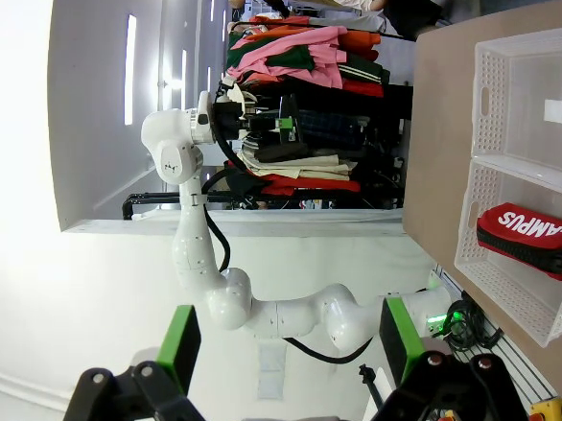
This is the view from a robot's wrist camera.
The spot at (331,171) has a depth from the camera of 210.2 centimeters.
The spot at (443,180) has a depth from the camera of 79.3 centimeters.
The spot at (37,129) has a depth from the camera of 170.6 centimeters.
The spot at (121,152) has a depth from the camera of 288.9 centimeters.
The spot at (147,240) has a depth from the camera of 192.4 centimeters.
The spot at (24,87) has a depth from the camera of 162.0 centimeters.
